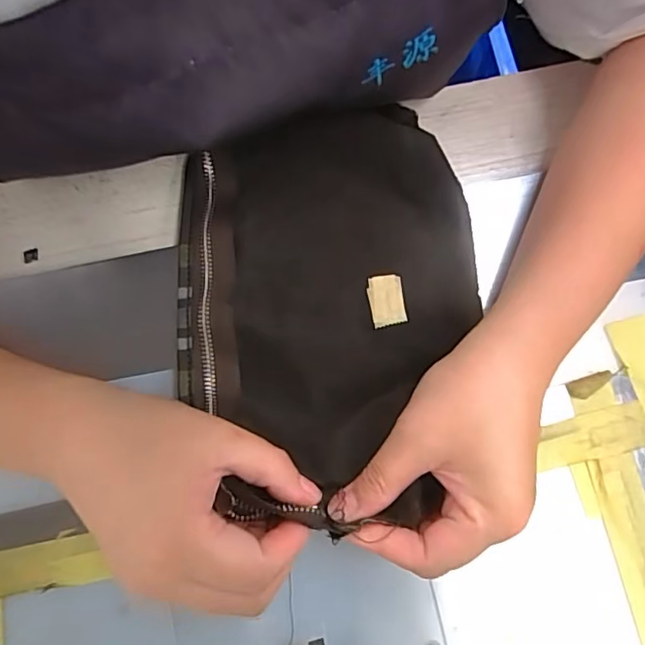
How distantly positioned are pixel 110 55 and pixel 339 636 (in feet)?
0.941

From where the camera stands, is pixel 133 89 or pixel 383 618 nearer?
pixel 133 89

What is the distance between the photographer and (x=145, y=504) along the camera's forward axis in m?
0.204

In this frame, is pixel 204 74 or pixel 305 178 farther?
pixel 305 178

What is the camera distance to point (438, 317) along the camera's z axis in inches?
11.40

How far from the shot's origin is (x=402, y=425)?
0.773 feet

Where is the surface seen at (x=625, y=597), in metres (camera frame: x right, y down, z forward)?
(0.154, 0.139, 0.268)

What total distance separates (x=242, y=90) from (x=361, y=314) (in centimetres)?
12.6

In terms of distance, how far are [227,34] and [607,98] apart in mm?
196

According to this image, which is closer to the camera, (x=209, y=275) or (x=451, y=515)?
(x=451, y=515)

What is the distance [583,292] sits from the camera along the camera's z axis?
0.236 meters

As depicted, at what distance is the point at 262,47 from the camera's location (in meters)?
0.240

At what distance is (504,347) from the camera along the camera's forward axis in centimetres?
22.5

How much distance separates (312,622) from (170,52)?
27.8 cm

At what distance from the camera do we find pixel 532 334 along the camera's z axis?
228 millimetres

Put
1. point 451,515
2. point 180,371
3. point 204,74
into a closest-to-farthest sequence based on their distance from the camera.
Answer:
point 451,515
point 204,74
point 180,371

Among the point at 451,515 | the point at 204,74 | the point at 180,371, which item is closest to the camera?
the point at 451,515

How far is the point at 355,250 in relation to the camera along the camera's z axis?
302mm

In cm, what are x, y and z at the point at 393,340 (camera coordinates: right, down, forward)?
(3.8, 1.0, 28.8)

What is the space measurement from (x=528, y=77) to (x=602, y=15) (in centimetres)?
5.8

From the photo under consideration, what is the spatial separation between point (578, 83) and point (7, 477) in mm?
396

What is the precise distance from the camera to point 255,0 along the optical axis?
0.746ft

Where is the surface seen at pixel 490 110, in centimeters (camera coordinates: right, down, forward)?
(10.4, -13.1, 33.1)
